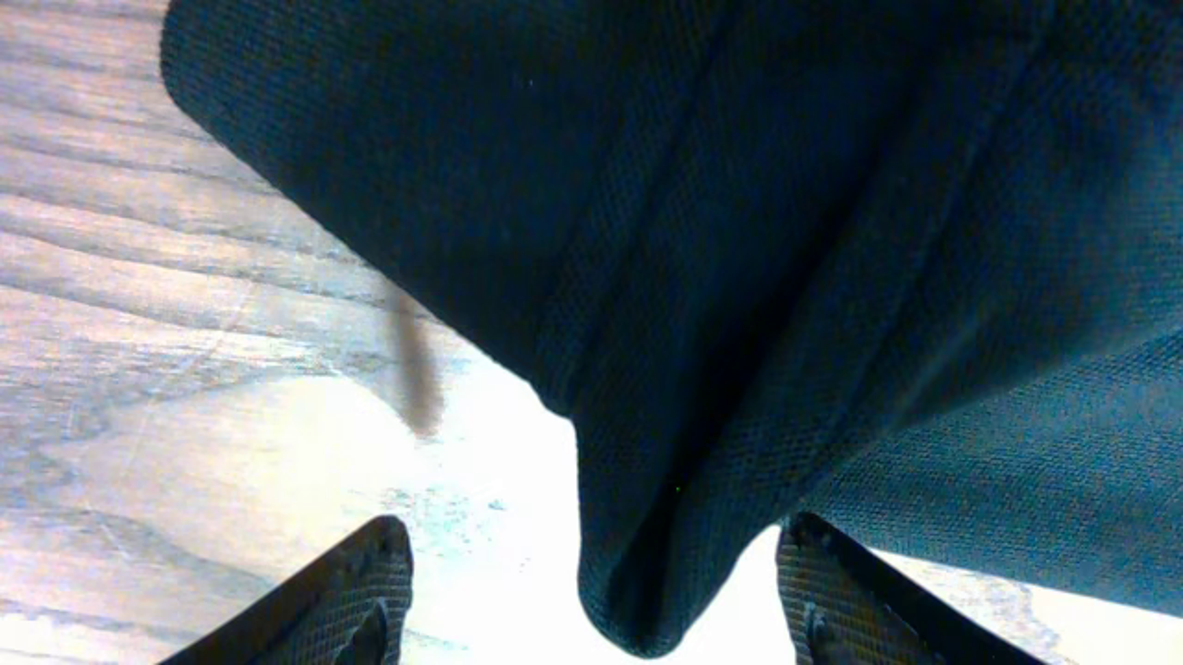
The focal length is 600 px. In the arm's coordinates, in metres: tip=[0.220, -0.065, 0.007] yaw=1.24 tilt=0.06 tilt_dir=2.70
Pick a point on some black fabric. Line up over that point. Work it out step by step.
Black fabric: pixel (790, 220)
Where the gripper would land: (590, 545)
Offset right in the picture ≈ 0.029 m
Offset up in the picture ≈ 0.049 m
Picture right, in the arm's axes = (cos(yaw), sin(yaw)) = (cos(1.24), sin(1.24)) = (0.325, 0.946)
Picture up, in the arm's axes = (-sin(yaw), cos(yaw)) = (-0.946, 0.325)
Move = offset right * picture right + offset up * picture up = 0.029 * (0.325, 0.946) + 0.049 * (-0.946, 0.325) = (-0.037, 0.043) m
Target = tip + move = (0.220, -0.065) + (-0.037, 0.043) = (0.183, -0.022) m
Distance to move = sqrt((-0.037)^2 + 0.043^2) = 0.057 m
Lined up to begin with (within 0.02 m)? 0.057 >= 0.02, so no
